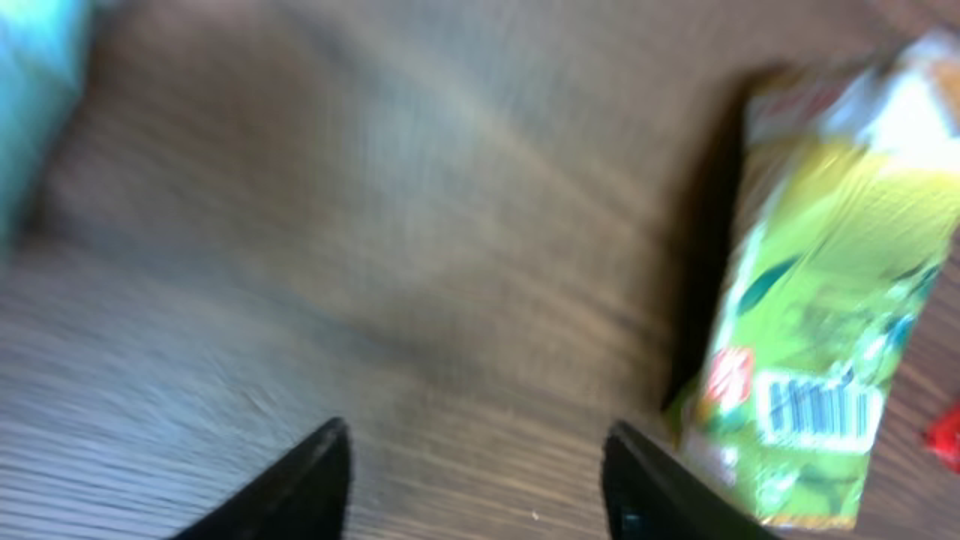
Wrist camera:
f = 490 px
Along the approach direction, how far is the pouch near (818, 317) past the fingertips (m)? About 0.05 m
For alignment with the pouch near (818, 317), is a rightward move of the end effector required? Yes
